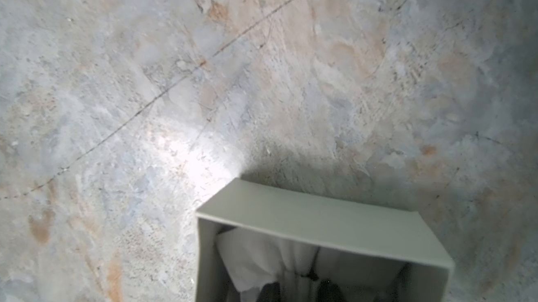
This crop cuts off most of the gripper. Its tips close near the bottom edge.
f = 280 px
Query: how far do I still have to push forward to be even with the white square cardboard box at [243, 202]
I need it in millimeters.
Result: 15 mm
Query: Sideways adjustment for the white square cardboard box at [243, 202] (millimeters)?
Result: left by 19 mm
Query: The white square cardboard box at [243, 202] - up or down from the gripper's centerline in the wrist image?
Result: up
